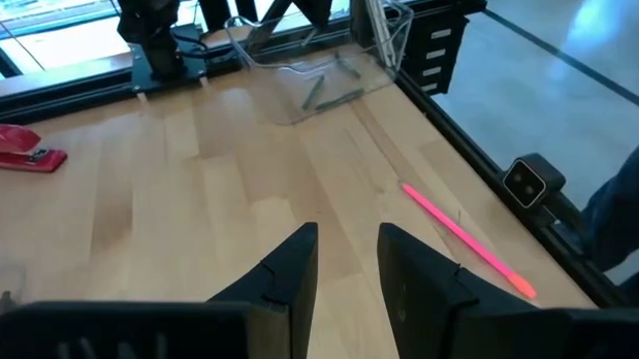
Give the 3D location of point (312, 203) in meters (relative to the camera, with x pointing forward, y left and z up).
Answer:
(0.412, 0.009, -0.030)

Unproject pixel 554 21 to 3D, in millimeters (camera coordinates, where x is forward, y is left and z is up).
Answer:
(2308, -1634, 1101)

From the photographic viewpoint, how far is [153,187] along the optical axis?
44.5cm

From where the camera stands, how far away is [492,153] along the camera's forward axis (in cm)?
155.4

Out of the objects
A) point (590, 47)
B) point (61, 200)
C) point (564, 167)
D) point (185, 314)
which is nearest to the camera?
point (185, 314)

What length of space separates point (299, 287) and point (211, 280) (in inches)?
12.72

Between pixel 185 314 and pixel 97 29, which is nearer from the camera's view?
pixel 185 314

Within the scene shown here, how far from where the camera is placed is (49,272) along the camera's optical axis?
372 millimetres

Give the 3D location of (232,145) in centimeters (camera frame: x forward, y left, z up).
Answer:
(48.8, 12.7, 4.9)

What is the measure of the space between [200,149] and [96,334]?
1.574 ft

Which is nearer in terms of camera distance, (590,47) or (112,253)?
(112,253)

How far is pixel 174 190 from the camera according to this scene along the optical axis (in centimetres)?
44.0

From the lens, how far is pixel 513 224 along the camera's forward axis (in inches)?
14.79

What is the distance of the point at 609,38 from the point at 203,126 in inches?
106.26

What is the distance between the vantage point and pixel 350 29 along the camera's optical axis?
2.124 feet

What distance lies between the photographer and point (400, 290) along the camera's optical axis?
8.5cm

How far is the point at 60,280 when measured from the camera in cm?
36.5

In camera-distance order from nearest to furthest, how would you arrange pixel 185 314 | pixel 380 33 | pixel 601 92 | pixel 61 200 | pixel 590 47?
pixel 185 314
pixel 61 200
pixel 380 33
pixel 601 92
pixel 590 47

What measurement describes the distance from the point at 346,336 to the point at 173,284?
18.9 cm

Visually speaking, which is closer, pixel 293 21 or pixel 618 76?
pixel 293 21

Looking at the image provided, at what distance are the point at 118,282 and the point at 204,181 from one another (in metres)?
0.155

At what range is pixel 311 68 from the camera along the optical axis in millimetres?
605

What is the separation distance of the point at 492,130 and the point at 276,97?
1444mm
